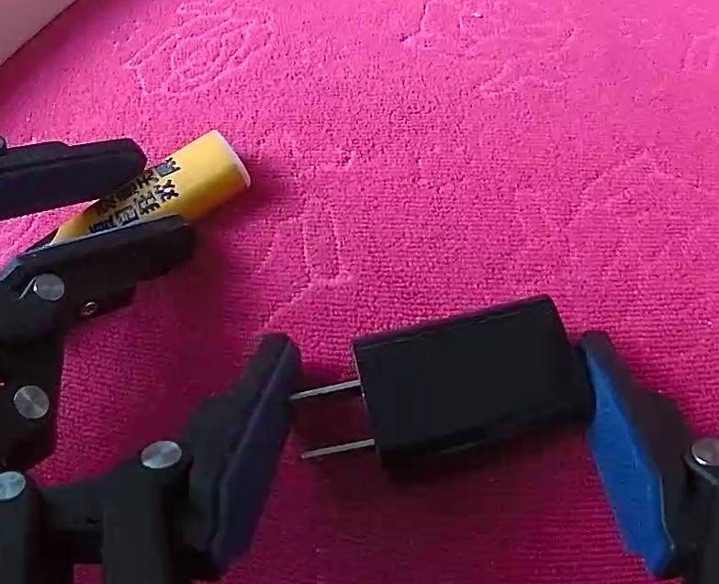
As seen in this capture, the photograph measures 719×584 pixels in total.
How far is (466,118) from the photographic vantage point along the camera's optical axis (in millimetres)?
164

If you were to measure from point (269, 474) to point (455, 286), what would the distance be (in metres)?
0.066

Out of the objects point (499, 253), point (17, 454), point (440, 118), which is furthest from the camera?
point (440, 118)

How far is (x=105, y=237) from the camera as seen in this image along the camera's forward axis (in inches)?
5.02

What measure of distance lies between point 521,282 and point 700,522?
3.17 inches

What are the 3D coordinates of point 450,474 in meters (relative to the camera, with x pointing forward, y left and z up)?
(0.115, -0.018, -0.039)

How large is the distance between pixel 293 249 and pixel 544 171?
0.238 ft

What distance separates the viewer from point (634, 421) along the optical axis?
0.271 ft

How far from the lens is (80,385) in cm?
13.7

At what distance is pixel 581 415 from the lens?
10.0 centimetres

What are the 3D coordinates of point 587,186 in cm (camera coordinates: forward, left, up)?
(14.6, -6.3, 2.8)

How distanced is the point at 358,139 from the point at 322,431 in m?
0.088

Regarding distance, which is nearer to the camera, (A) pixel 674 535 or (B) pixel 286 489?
(A) pixel 674 535

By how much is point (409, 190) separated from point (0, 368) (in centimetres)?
11.3

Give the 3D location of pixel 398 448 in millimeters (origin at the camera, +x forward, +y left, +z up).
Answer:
(100, -6, -28)

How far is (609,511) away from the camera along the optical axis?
10.4 cm

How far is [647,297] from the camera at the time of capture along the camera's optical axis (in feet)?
0.415

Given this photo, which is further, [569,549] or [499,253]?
[499,253]

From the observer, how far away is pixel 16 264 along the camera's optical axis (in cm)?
11.1

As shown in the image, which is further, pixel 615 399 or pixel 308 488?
pixel 308 488

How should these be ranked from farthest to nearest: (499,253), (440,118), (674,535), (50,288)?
(440,118), (499,253), (50,288), (674,535)

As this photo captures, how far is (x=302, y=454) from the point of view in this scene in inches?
4.76

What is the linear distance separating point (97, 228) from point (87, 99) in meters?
0.083
